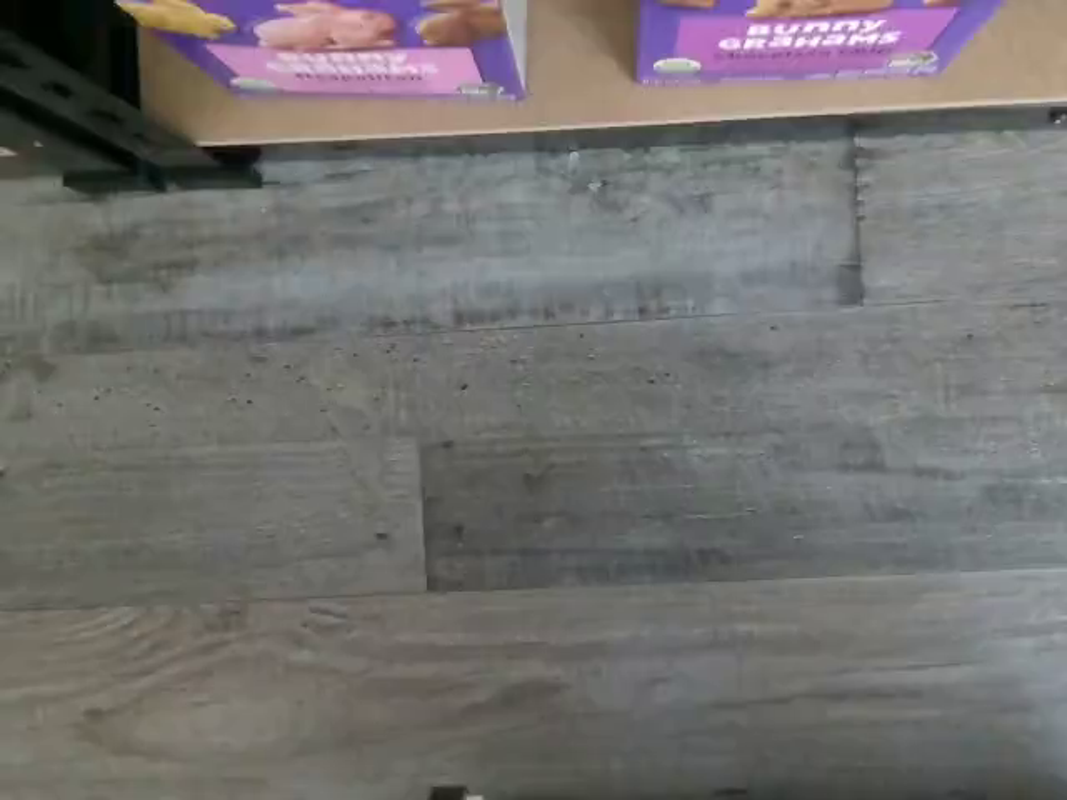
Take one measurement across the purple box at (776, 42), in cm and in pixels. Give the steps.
True size ≈ 13.5 cm
Endpoints: (639, 42), (966, 42)
Apparent size = 966 − 639 = 327 px
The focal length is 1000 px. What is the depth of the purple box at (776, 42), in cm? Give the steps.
Depth = focal length × true size ÷ apparent size = 1000 × 13.5 ÷ 327 = 41.3 cm
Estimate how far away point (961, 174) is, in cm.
52.9
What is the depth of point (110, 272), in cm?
56.3
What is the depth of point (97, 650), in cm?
56.0
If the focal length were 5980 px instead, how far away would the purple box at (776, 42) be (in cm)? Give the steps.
Depth = focal length × true size ÷ apparent size = 5980 × 13.5 ÷ 327 = 246.9 cm
